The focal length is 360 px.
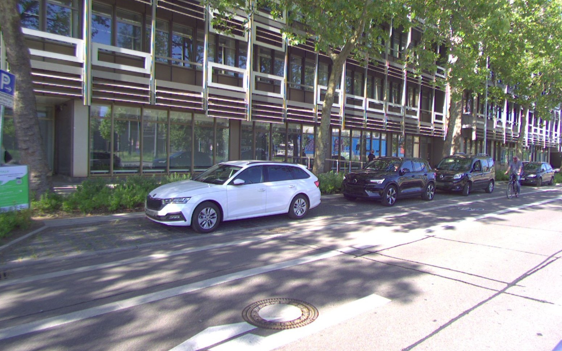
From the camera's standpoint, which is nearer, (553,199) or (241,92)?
(553,199)

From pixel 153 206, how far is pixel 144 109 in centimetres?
1053

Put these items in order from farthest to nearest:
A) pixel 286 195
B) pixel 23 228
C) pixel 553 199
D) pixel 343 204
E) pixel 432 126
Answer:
pixel 432 126
pixel 553 199
pixel 343 204
pixel 286 195
pixel 23 228

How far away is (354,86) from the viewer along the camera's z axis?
2564cm

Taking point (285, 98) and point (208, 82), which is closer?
point (208, 82)

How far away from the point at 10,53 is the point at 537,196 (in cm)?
1917

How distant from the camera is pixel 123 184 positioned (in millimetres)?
10942

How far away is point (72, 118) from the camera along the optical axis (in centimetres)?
1431

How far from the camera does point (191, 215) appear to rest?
7431mm

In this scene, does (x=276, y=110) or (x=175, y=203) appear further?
(x=276, y=110)

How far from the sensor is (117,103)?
15494mm

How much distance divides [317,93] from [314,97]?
0.96ft

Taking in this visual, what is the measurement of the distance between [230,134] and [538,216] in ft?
45.6

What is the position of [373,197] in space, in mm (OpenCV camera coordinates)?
(3076, 705, 11962)

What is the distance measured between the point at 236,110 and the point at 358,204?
8.79 m

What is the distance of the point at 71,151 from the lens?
47.1 feet

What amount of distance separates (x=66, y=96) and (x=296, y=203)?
10649 mm

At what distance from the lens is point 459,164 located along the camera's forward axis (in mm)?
18329

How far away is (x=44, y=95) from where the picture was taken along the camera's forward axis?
542 inches

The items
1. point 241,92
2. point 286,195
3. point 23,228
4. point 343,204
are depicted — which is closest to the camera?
point 23,228

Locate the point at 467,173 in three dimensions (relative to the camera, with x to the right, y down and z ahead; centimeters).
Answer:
(798, -9, 1536)

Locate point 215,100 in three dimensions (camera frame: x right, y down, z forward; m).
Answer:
(-3.33, -3.68, 18.31)

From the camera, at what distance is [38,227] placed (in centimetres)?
732
